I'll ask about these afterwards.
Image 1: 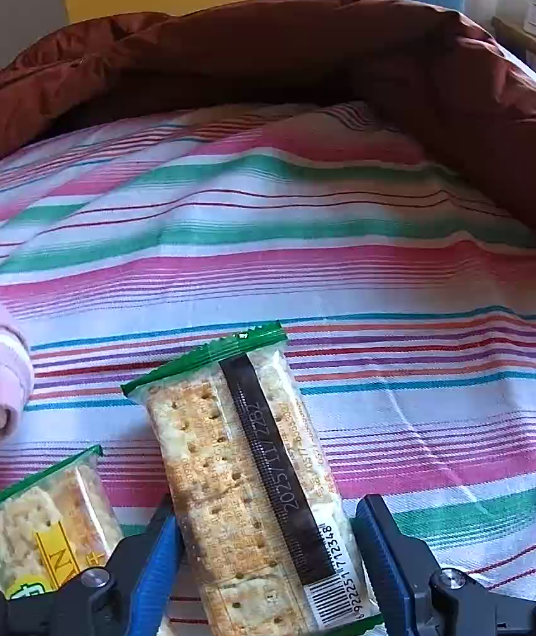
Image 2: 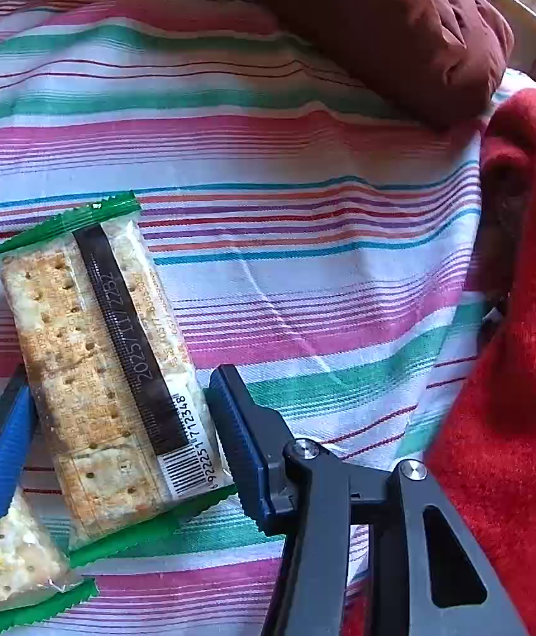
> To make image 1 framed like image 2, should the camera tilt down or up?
Down.
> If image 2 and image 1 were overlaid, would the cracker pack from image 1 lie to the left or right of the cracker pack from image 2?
Right.
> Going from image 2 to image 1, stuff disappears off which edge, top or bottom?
Bottom.
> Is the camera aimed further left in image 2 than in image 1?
No.
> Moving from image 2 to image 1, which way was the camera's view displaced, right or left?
Left.
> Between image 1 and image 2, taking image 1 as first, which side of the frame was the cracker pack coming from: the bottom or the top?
The bottom.
